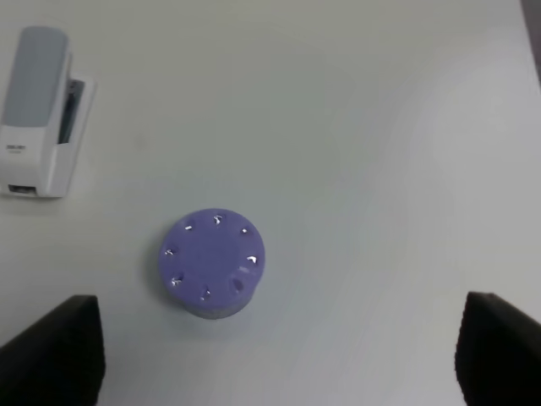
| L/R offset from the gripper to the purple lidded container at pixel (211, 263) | left: 38 millimeters |
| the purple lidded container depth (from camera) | 360 millimeters |
